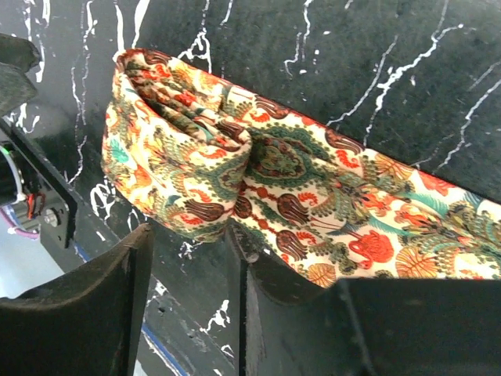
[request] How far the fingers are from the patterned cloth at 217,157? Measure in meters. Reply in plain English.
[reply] Straight-line range from the fingertips to the patterned cloth at 217,157: 0.037 m.
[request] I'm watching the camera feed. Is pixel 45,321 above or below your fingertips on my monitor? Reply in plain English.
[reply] In the image, pixel 45,321 is below the fingertips.
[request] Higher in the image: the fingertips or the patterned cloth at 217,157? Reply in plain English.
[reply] In the image, the patterned cloth at 217,157 appears higher than the fingertips.
